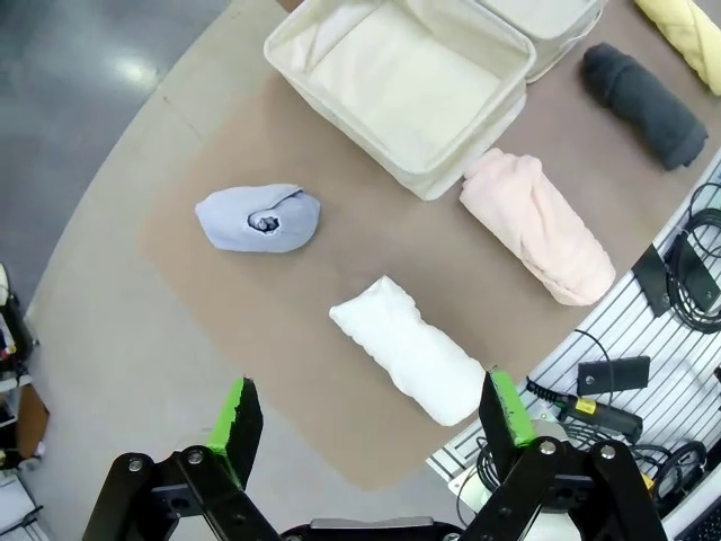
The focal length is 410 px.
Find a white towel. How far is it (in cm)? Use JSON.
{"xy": [429, 366], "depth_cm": 48.9}
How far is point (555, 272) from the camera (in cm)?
44.5
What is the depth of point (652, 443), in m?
0.620
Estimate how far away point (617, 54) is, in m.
0.415
